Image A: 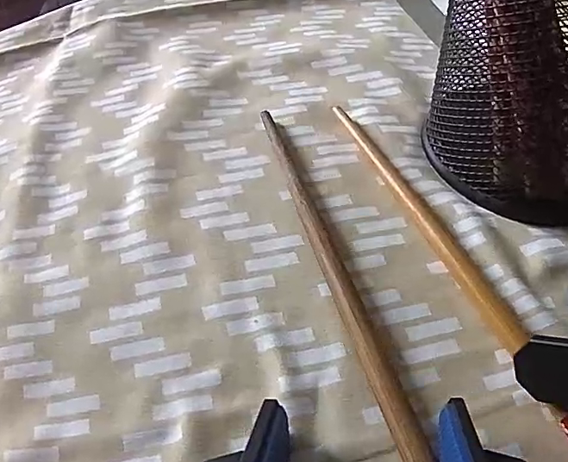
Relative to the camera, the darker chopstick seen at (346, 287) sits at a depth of 0.153 m.
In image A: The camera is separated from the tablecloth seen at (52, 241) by 0.172 m.
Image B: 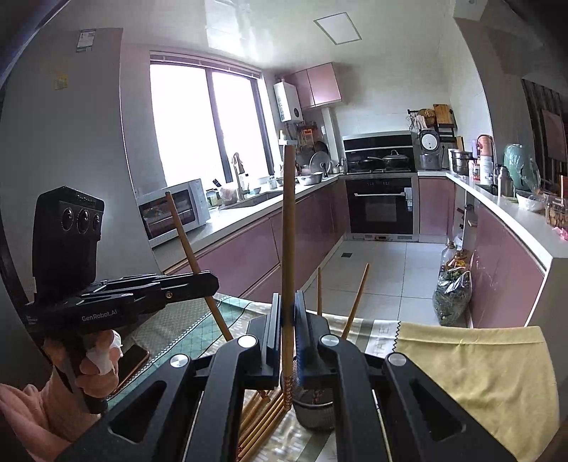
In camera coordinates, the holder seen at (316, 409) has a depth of 0.173 m.
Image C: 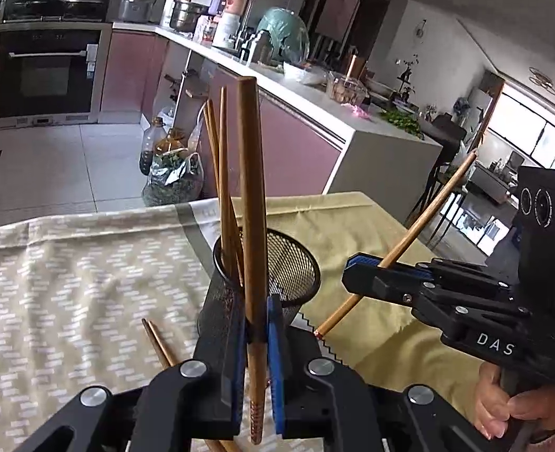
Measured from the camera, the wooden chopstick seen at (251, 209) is 0.099 m away.
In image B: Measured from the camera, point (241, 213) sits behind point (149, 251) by 0.628 m.
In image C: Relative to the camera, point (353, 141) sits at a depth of 0.829 m.
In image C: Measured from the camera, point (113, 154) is 1.869 m away.
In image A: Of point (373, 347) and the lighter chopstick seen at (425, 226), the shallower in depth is point (373, 347).
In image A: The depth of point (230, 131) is 0.209 m.
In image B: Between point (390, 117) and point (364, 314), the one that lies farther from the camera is point (390, 117).
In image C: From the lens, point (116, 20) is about 1.832 m away.
